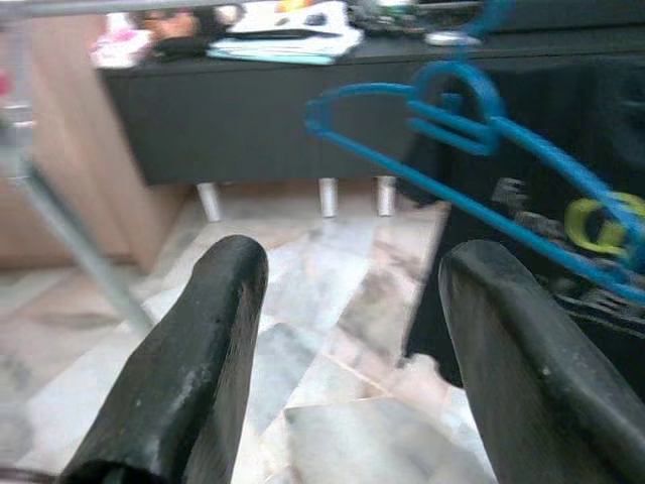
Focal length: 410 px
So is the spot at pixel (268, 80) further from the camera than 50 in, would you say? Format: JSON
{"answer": false}
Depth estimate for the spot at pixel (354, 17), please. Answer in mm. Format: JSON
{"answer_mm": 1101}
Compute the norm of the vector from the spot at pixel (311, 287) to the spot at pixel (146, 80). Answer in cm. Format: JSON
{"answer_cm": 66.2}
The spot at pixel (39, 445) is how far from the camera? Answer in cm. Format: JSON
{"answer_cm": 85.0}
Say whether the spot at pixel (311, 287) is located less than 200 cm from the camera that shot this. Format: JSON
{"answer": true}
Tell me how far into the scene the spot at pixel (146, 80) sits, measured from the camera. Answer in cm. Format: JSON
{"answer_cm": 95.0}
